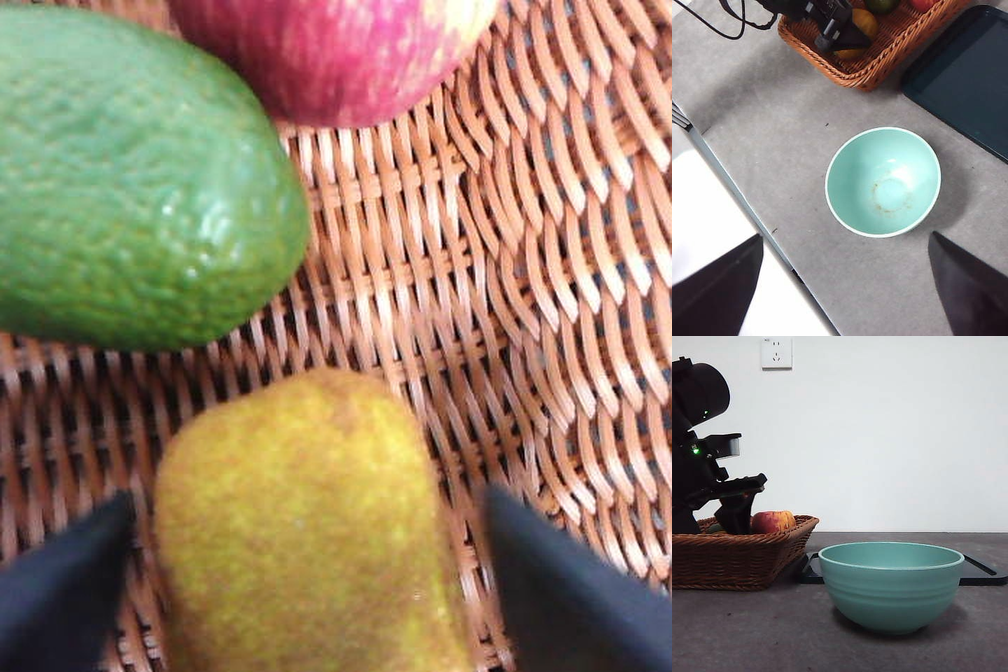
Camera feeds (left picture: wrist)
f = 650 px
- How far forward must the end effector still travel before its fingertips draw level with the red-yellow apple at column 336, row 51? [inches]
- approx. 0.8 inches
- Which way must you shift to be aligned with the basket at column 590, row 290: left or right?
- right
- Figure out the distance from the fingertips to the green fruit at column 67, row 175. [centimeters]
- approx. 7.1 centimeters
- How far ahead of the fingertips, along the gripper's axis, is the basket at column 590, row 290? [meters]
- approx. 0.031 meters
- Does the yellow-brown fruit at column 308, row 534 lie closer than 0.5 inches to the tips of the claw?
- no
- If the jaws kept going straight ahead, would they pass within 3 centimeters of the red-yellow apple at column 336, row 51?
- no
